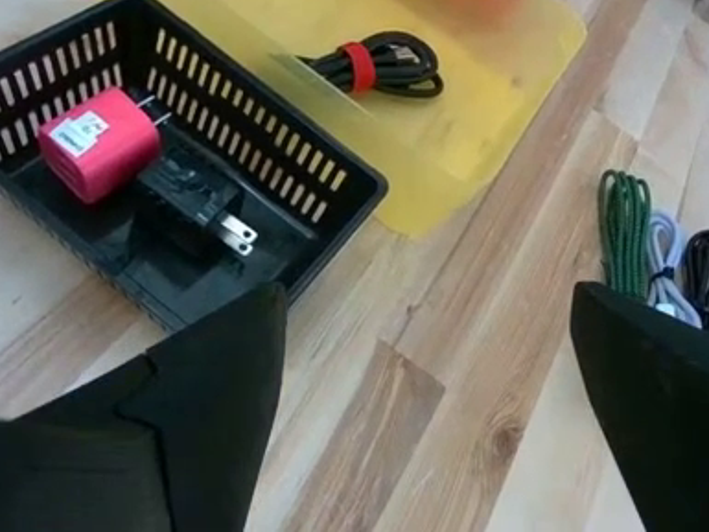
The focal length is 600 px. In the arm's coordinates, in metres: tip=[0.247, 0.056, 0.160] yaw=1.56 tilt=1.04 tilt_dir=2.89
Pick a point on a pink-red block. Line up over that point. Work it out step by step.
Pink-red block: at (89, 148)
Going straight down, the gripper lands at: (249, 494)
Offset right in the picture: about -0.092 m
Offset up in the picture: about 0.121 m
Picture right, in the arm's axes = (cos(yaw), sin(yaw)) = (cos(1.56), sin(1.56)) = (0.011, 1.000)
Picture up, in the arm's axes = (-sin(yaw), cos(yaw)) = (-1.000, 0.011)
Move = offset right * picture right + offset up * picture up = -0.092 * (0.011, 1.000) + 0.121 * (-1.000, 0.011) = (-0.122, -0.091) m
Goal = tip + move = (0.247, 0.056) + (-0.122, -0.091) = (0.125, -0.035) m
Distance to move = sqrt((-0.122)^2 + (-0.091)^2) = 0.152 m
Lined up to begin with (within 0.02 m)? 0.152 >= 0.02, so no
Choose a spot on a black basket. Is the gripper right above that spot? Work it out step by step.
Black basket: at (10, 102)
Going straight down, the gripper lands at: (249, 494)
Offset right in the picture: about -0.127 m
Offset up in the picture: about 0.135 m
Picture right, in the arm's axes = (cos(yaw), sin(yaw)) = (cos(1.56), sin(1.56)) = (0.011, 1.000)
Picture up, in the arm's axes = (-sin(yaw), cos(yaw)) = (-1.000, 0.011)
Move = offset right * picture right + offset up * picture up = -0.127 * (0.011, 1.000) + 0.135 * (-1.000, 0.011) = (-0.136, -0.126) m
Goal = tip + move = (0.247, 0.056) + (-0.136, -0.126) = (0.111, -0.070) m
Distance to move = sqrt((-0.136)^2 + (-0.126)^2) = 0.185 m
Lined up (within 0.02 m)? 0.185 >= 0.02, so no
